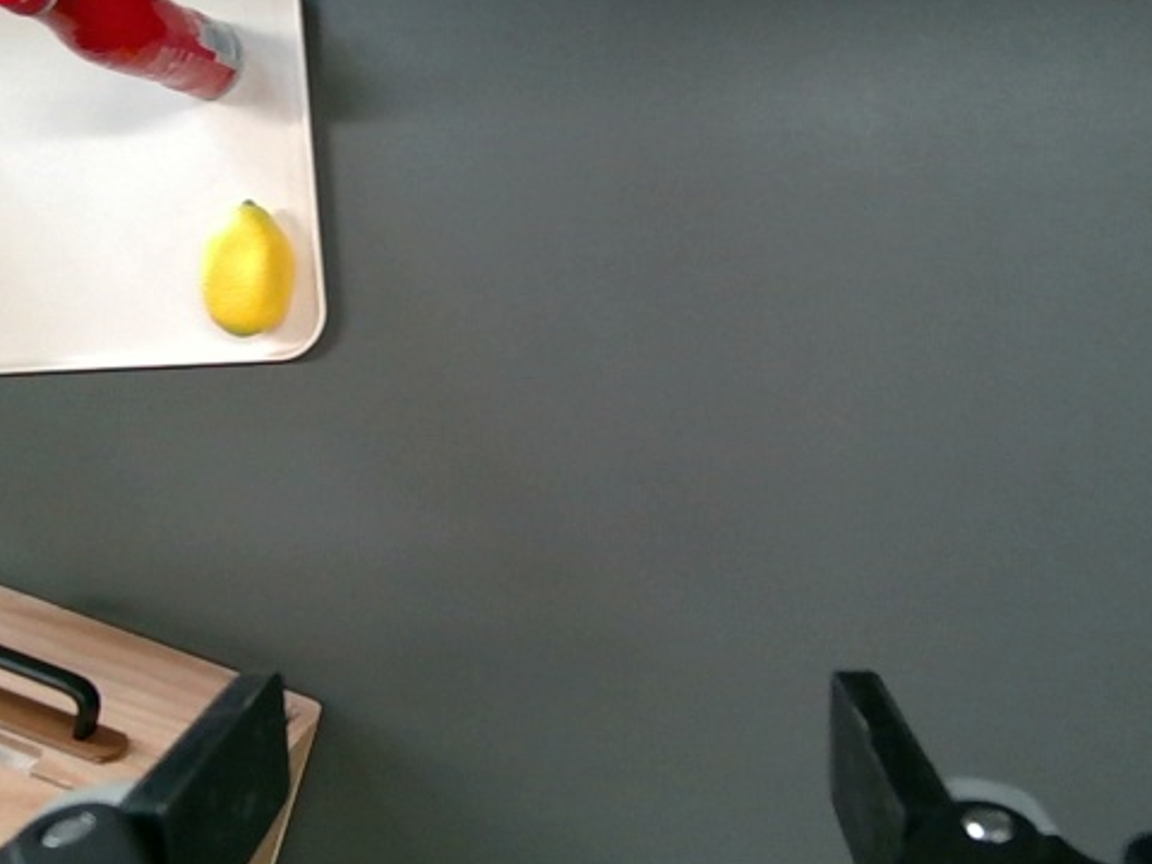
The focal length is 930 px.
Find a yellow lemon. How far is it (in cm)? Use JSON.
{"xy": [250, 262], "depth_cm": 58.3}
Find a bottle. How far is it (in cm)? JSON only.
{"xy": [118, 22], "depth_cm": 48.9}
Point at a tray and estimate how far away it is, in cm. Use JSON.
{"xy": [58, 188], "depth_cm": 63.0}
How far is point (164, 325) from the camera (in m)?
0.632
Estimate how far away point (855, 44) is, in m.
0.580
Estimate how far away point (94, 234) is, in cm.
63.0
